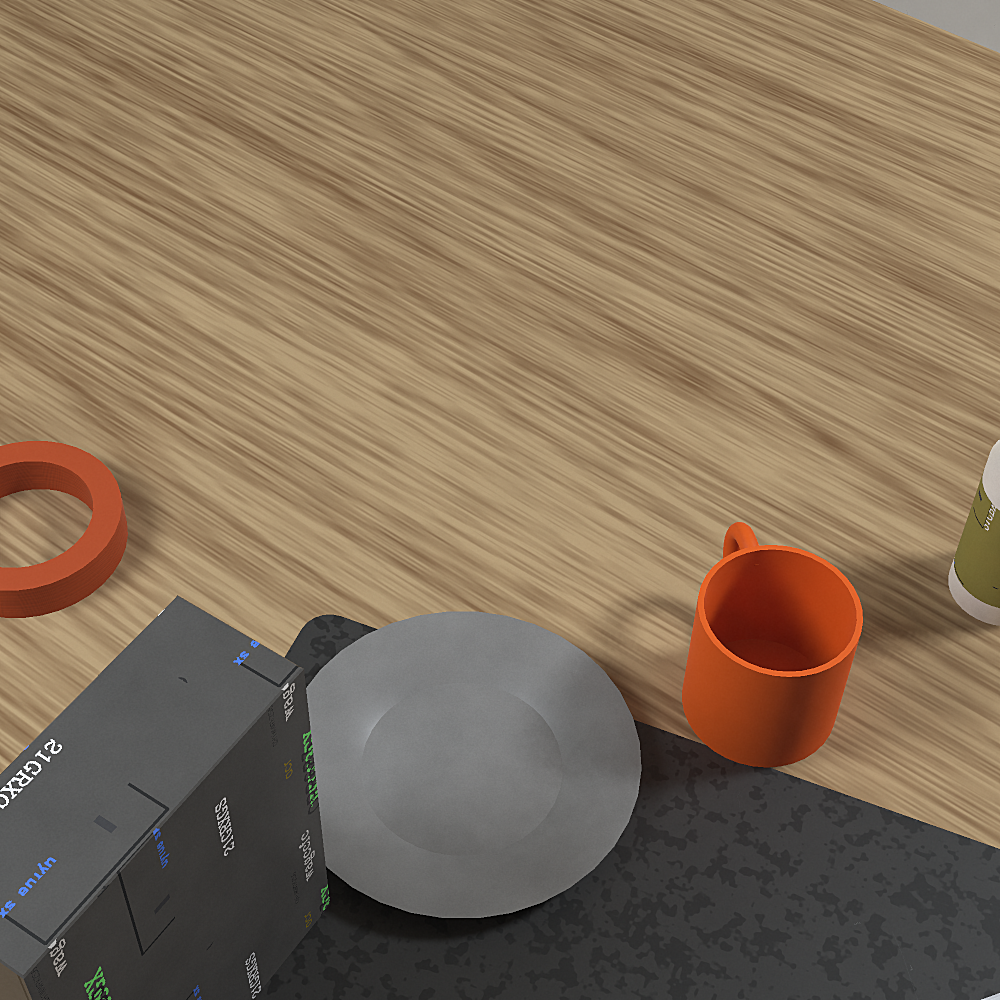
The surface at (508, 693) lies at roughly 36.5 inches from the camera.
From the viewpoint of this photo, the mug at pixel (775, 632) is 37.2 inches away.
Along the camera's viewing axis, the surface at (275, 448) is 40.9 inches out.
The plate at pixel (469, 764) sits 35.3 inches from the camera.
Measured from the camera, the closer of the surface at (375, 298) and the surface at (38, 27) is the surface at (375, 298).
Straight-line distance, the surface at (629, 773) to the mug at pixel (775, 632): 4.7 inches.
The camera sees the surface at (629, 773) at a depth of 34.8 inches.
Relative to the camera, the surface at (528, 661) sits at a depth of 36.7 inches.
